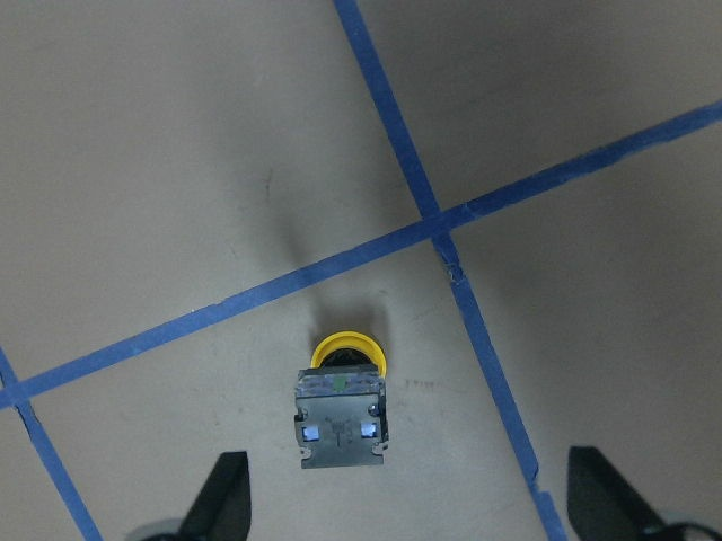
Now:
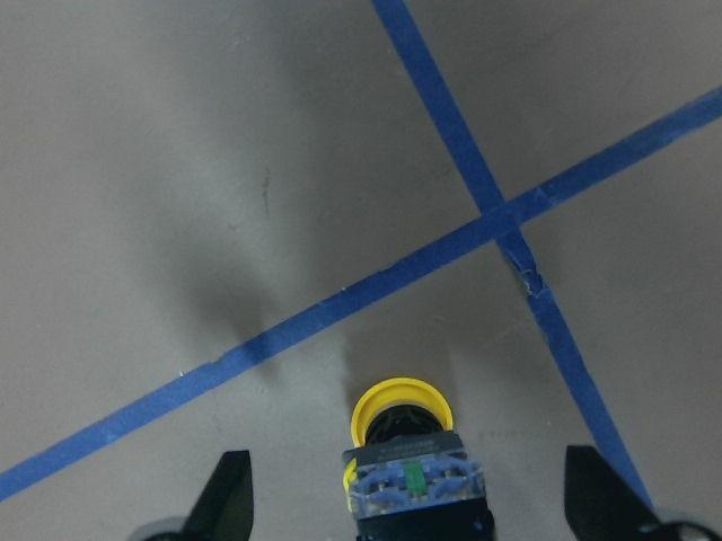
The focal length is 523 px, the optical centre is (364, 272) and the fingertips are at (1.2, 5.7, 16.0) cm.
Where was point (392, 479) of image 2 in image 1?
[324, 383]
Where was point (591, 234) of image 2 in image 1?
[502, 243]
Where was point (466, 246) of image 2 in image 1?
[409, 240]
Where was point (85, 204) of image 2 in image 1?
[139, 181]
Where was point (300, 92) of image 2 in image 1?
[300, 118]
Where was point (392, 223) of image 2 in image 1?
[356, 218]
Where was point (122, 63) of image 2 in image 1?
[178, 85]
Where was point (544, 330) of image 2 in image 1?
[461, 309]
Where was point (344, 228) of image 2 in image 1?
[322, 217]
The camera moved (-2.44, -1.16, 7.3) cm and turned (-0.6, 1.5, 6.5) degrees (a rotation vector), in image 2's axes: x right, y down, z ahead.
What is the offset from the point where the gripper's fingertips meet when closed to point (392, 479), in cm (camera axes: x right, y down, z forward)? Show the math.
In image 1: (324, 383)
Lens distortion: small
Without the rotation = (324, 383) rotated by (0.6, -1.5, -6.5) degrees = (323, 382)
Disparity in y = 382 - 479 = -97 px
Pixels from centre = 382 - 272 = 110 px
Depth = (focal length * move down - pixels from centre * move ahead) / disparity = (523 * (-1.16) - 110 * 7.3) / (-97) = (-606.68 - 803) / (-97) = -1409.68 / (-97) = 14.5 cm
Right of the camera = (x - centre x) * depth / focal length = (392 - 364) * 14.5 / 523 = 0.8 cm
Down from the camera = (y - centre y) * depth / focal length = (479 - 272) * 14.5 / 523 = 5.7 cm
Offset = (right, down, depth) - fingertips = (0.8, 5.7, 14.5) - (1.2, 5.7, 16.0) = (-0.4, 0.0, -1.5) cm
Between the fingers? yes
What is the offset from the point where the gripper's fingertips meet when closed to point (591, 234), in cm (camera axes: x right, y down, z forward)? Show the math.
In image 1: (502, 243)
Lens distortion: small
Without the rotation = (502, 243) rotated by (0.6, -1.5, -6.5) degrees = (483, 223)
Disparity in x = 483 - 591 = -108 px
Pixels from centre = 483 - 364 = 119 px
Depth = (focal length * move right - pixels from centre * move ahead) / disparity = (523 * (-2.44) - 119 * 7.3) / (-108) = (-1276.12 - 868.7) / (-108) = -2144.82 / (-108) = 19.9 cm
Right of the camera = (x - centre x) * depth / focal length = (591 - 364) * 19.9 / 523 = 8.6 cm
Down from the camera = (y - centre y) * depth / focal length = (234 - 272) * 19.9 / 523 = -1.4 cm
Offset = (right, down, depth) - fingertips = (8.6, -1.4, 19.9) - (1.2, 5.7, 16.0) = (7.4, -7.1, 3.9) cm
Between the fingers? no
